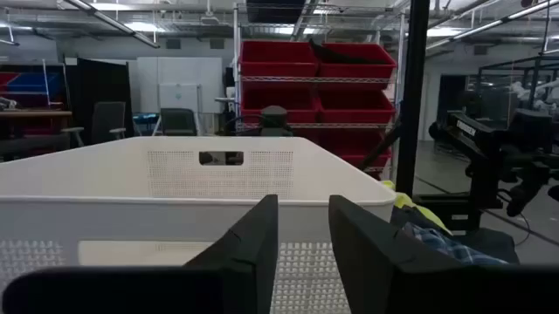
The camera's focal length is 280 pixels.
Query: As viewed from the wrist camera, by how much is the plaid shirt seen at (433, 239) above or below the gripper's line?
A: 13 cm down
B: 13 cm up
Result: A
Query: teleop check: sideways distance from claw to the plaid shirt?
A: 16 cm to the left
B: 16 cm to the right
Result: B
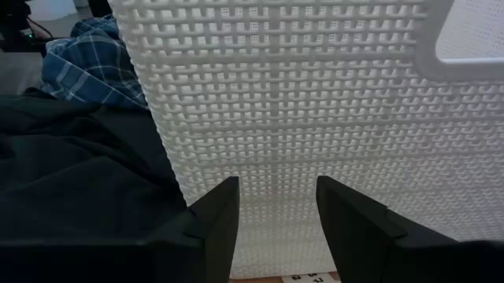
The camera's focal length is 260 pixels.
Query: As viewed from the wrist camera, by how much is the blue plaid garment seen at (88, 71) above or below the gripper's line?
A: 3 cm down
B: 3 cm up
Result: B
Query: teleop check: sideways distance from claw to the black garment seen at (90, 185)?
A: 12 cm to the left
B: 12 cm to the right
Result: A
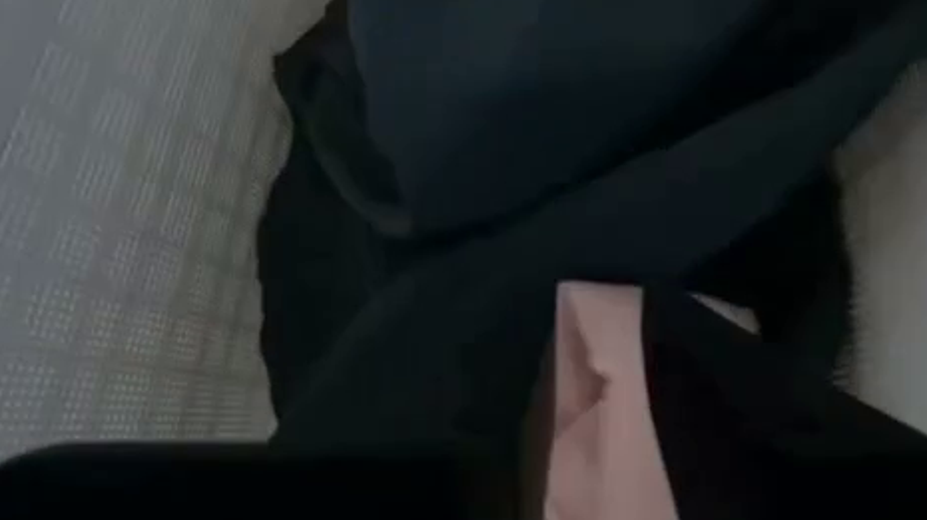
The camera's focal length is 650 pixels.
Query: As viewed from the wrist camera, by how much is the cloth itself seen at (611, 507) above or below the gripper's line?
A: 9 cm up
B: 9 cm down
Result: B
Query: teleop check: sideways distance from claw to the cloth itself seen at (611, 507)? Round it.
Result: 1 cm to the right
